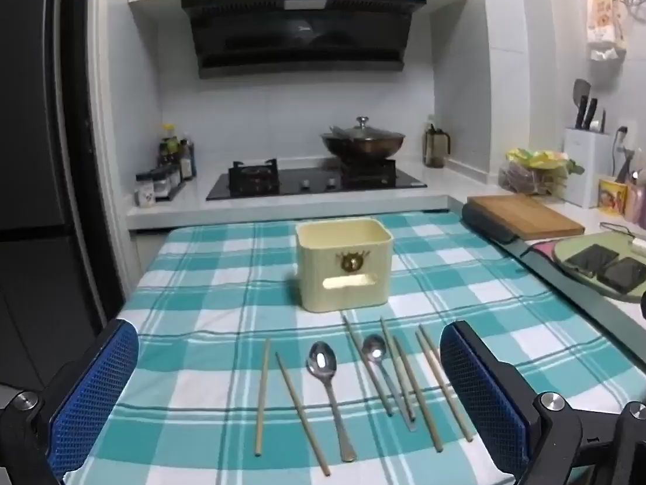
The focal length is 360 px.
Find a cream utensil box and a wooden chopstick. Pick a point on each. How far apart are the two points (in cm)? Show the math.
Cream utensil box: at (343, 257), depth ≈ 58.9 cm
Wooden chopstick: at (291, 391), depth ≈ 43.8 cm
Gap across the image ≈ 18.7 cm
Depth gap = 58.9 − 43.8 = 15.1 cm
Straight-line distance = √(gap across the image² + depth gap²) = √(18.7² + 15.1²) = 24.0 cm
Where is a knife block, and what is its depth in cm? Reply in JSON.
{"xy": [590, 148], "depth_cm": 81.6}
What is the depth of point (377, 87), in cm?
153.6
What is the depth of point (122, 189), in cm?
105.7
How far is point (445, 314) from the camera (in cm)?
57.6
